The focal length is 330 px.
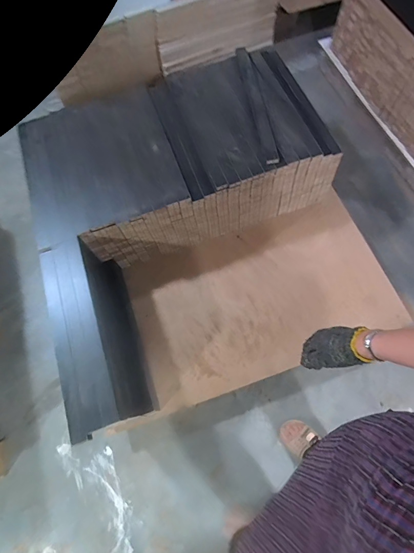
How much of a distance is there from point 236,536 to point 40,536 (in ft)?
2.872

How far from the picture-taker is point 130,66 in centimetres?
166.0

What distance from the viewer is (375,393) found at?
3.989 feet

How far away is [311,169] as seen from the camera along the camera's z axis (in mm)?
1205

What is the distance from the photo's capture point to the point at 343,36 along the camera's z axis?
1.823m

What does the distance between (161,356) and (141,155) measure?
0.728 metres

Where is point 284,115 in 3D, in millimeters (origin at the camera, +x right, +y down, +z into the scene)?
(290, -600, 1215)

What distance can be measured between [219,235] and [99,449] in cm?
95.0

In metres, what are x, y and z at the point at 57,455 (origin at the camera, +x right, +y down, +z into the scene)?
(-0.556, 0.665, 1.213)

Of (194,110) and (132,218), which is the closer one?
(132,218)

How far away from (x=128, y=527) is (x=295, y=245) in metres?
1.230

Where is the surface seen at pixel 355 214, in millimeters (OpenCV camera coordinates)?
(762, -317, 1671)

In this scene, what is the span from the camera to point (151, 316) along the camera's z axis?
1276 millimetres

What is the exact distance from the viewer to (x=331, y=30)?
2118 millimetres

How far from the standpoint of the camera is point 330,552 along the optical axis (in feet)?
1.304

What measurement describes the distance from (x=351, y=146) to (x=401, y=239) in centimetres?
55.5

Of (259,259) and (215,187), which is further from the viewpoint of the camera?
(259,259)

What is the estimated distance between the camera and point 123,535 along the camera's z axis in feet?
3.711

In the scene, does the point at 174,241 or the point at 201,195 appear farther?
the point at 174,241

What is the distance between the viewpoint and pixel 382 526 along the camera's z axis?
0.978 ft

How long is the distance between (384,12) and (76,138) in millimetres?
1582
